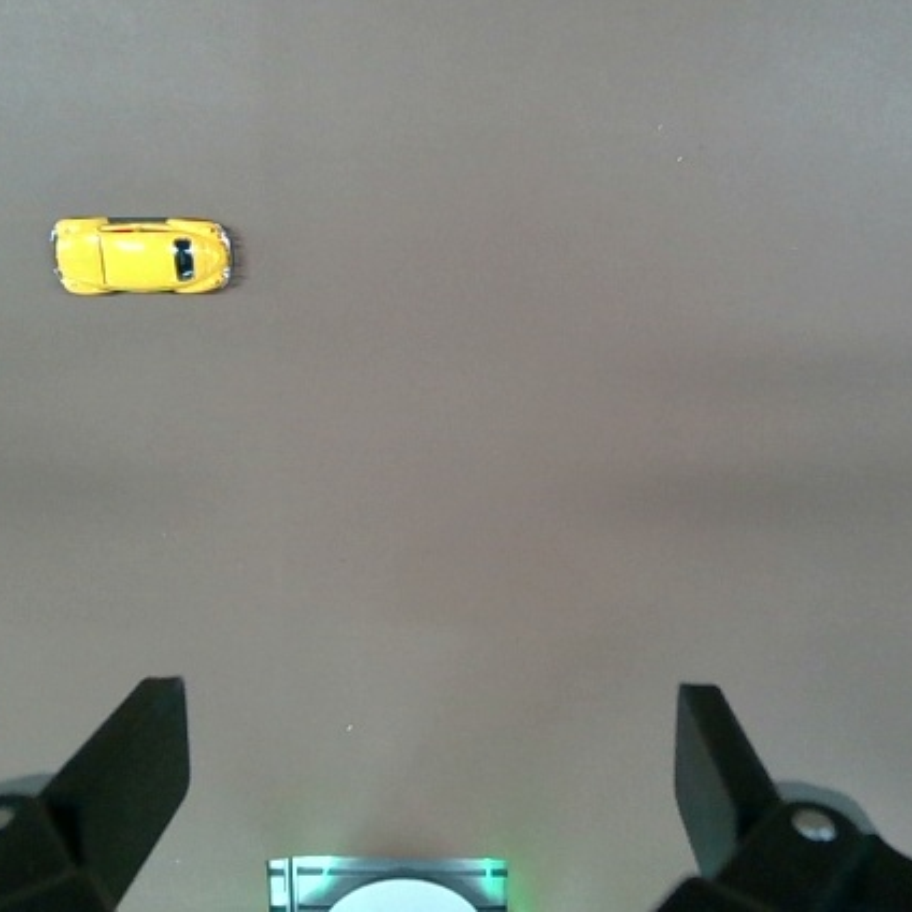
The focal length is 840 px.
> Is the car within a radius of 39 in around the gripper fingertips? Reply YES or NO.
YES
